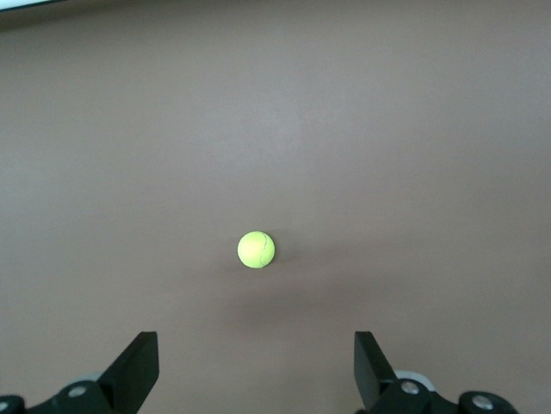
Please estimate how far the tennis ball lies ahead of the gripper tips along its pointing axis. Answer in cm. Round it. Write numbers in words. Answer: forty-one centimetres
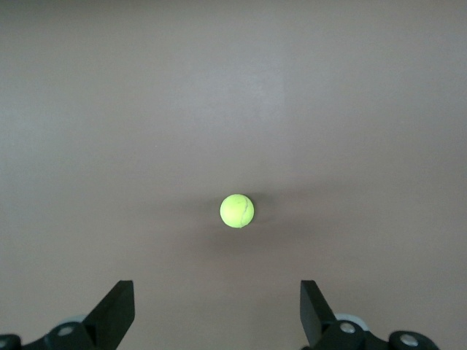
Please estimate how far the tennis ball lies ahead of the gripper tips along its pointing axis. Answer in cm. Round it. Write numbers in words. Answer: thirty-seven centimetres
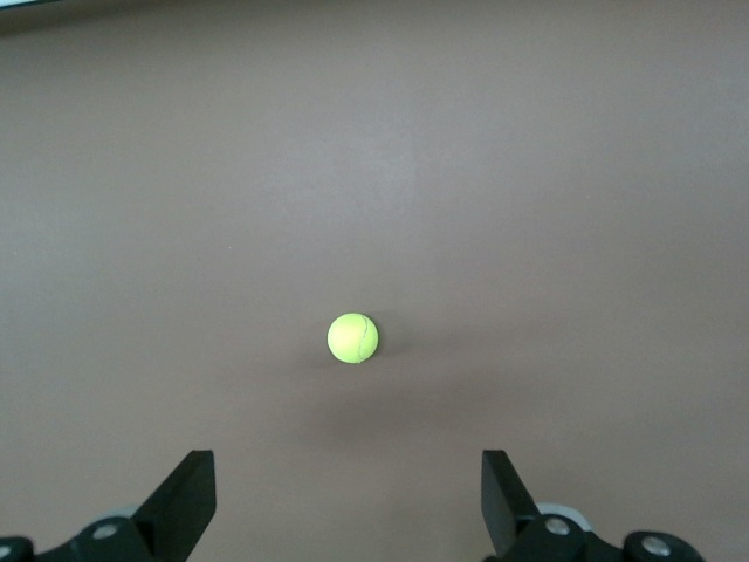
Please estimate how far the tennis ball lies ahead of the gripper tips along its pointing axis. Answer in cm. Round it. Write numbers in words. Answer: forty-one centimetres
